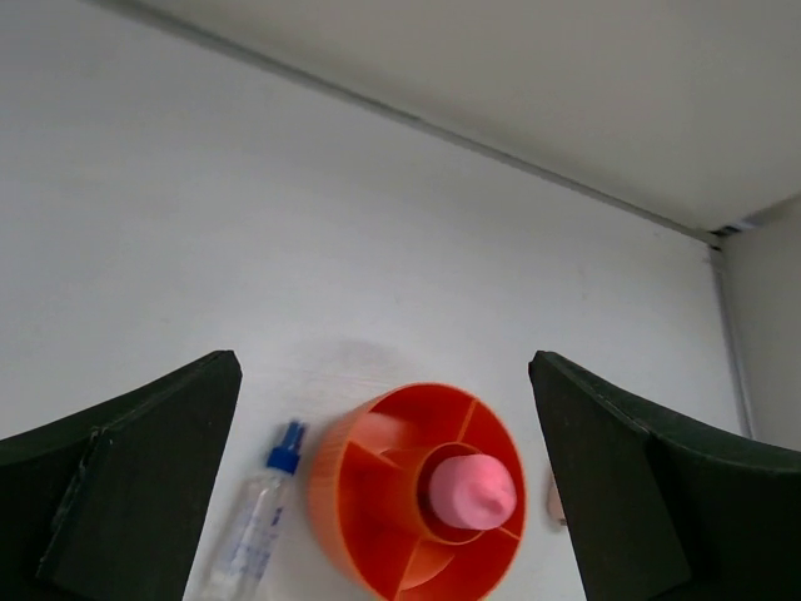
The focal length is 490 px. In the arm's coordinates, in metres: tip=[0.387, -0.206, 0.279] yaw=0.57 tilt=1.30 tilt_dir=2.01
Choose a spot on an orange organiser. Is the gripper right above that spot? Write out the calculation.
Orange organiser: at (377, 526)
Going straight down, the gripper lands at: (246, 447)
Gap right in the image ≈ 0.092 m
Gap up in the image ≈ -0.055 m
Image right, in the arm's axes = (cos(yaw), sin(yaw)) = (cos(0.57), sin(0.57)) = (0.842, 0.540)
Image up, in the arm's axes = (-sin(yaw), cos(yaw)) = (-0.540, 0.842)
Move = gap right × image right + gap up × image up = 0.092 × (0.842, 0.540) + (-0.055) × (-0.540, 0.842) = (0.107, 0.003) m
Goal = tip + move = (0.387, -0.206) + (0.107, 0.003) = (0.494, -0.203) m
Length of the move = √(0.107² + 0.003²) = 0.107 m
Lined up (within 0.02 m)? 0.107 ≥ 0.02, so no
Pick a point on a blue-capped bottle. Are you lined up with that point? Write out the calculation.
Blue-capped bottle: at (240, 562)
Going straight down, the gripper lands at: (246, 447)
Gap right in the image ≈ 0.006 m
Gap up in the image ≈ -0.080 m
Image right, in the arm's axes = (cos(yaw), sin(yaw)) = (cos(0.57), sin(0.57)) = (0.842, 0.540)
Image up, in the arm's axes = (-sin(yaw), cos(yaw)) = (-0.540, 0.842)
Move = gap right × image right + gap up × image up = 0.006 × (0.842, 0.540) + (-0.080) × (-0.540, 0.842) = (0.048, -0.064) m
Goal = tip + move = (0.387, -0.206) + (0.048, -0.064) = (0.435, -0.270) m
Length of the move = √(0.048² + (-0.064)²) = 0.080 m
Lined up (within 0.02 m)? 0.080 ≥ 0.02, so no
